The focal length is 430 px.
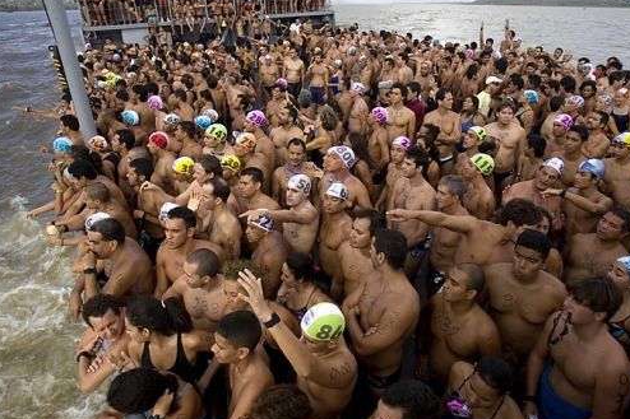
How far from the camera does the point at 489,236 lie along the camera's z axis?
3.89 meters

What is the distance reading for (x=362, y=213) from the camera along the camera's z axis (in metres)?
3.65

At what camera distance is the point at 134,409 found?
7.76ft

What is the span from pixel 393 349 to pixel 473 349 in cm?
58

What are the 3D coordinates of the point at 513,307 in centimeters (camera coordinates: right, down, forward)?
(152, 75, 326)

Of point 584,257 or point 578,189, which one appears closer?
point 584,257

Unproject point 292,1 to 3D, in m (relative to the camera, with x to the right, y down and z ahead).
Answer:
(-1.14, -10.89, 22.63)

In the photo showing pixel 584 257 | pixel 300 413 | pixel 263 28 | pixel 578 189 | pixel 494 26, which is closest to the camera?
pixel 300 413

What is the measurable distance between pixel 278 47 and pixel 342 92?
5698 mm

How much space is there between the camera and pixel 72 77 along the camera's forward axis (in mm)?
4822

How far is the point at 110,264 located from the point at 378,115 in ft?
14.8

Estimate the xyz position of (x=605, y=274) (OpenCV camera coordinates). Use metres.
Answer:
(2.42, 0.54, 3.50)

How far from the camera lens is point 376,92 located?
12942 millimetres

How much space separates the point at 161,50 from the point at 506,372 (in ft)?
54.4

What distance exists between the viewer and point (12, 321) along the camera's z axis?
6.56 m

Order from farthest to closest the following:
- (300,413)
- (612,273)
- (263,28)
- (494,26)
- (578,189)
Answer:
1. (494,26)
2. (263,28)
3. (578,189)
4. (612,273)
5. (300,413)

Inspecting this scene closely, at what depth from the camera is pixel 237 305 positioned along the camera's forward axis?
3.41 meters

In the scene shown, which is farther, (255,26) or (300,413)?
(255,26)

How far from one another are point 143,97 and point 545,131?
25.2 ft

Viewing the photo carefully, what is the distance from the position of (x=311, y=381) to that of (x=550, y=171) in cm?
326

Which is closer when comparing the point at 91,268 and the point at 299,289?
the point at 299,289

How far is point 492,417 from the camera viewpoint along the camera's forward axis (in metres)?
2.43

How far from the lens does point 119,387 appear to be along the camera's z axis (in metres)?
2.36
